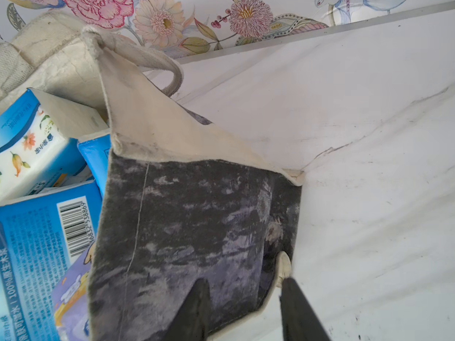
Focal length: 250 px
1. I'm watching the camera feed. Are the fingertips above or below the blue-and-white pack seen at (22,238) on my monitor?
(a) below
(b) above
(a) below
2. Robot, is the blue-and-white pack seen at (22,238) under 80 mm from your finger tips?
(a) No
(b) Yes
(a) No
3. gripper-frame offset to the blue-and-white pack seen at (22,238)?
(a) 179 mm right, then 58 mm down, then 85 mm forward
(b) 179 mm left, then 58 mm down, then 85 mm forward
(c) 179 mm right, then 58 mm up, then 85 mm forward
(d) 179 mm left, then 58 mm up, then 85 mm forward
(b) 179 mm left, then 58 mm down, then 85 mm forward
